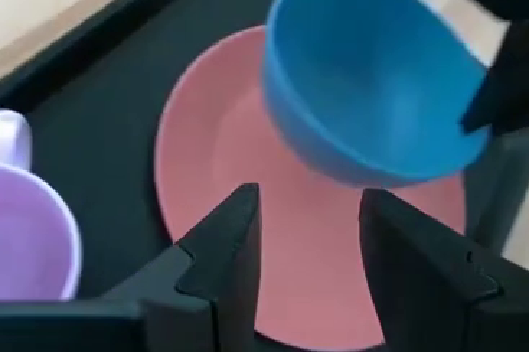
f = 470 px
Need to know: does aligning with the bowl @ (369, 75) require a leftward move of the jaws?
No

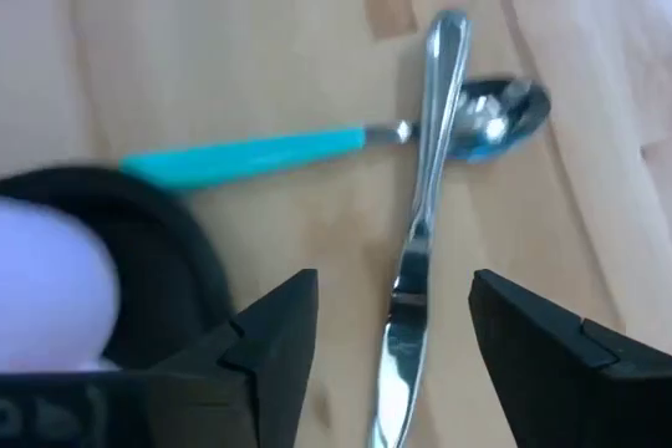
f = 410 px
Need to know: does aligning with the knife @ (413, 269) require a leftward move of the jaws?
No

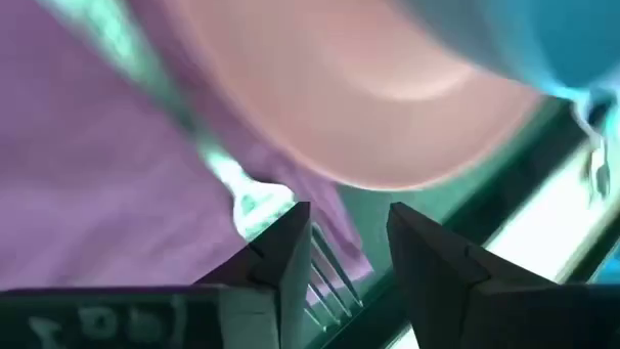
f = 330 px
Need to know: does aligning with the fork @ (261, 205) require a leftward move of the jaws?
Yes

